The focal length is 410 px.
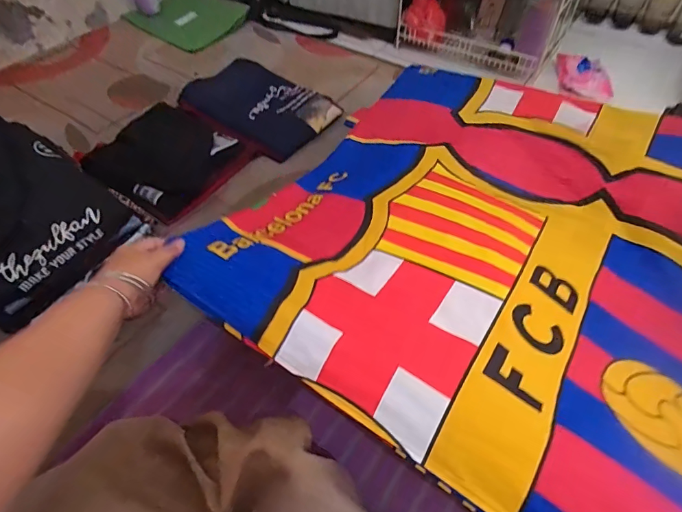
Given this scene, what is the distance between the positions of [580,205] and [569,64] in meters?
0.59

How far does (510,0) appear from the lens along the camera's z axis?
100.9 centimetres

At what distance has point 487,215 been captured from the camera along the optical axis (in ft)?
1.94

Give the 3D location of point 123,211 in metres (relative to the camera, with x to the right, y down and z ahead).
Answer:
(-0.324, -0.066, 0.611)

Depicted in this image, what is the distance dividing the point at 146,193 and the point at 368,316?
0.52m

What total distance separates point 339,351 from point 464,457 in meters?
0.15

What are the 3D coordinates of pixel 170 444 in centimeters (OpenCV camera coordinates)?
(-19.8, 21.9, 47.7)

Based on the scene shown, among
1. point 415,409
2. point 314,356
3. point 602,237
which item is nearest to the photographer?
point 415,409

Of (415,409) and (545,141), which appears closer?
(415,409)

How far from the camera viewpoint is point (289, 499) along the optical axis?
1.169 feet

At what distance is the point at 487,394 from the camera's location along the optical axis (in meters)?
0.40

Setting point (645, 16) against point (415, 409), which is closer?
point (415, 409)

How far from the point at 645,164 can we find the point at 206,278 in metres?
0.63

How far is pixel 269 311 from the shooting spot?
1.554 feet

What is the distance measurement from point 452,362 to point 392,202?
10.37 inches

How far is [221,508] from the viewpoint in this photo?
369 millimetres

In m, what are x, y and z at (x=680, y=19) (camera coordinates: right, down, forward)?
(0.878, -0.612, 1.064)

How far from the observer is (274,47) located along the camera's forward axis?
111.1 centimetres

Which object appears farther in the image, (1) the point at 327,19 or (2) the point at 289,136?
(1) the point at 327,19

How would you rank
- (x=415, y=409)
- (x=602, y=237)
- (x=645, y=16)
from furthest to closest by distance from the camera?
(x=645, y=16)
(x=602, y=237)
(x=415, y=409)

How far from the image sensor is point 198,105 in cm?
90.4

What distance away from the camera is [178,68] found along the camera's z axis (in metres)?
1.08

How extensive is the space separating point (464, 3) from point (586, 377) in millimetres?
1004
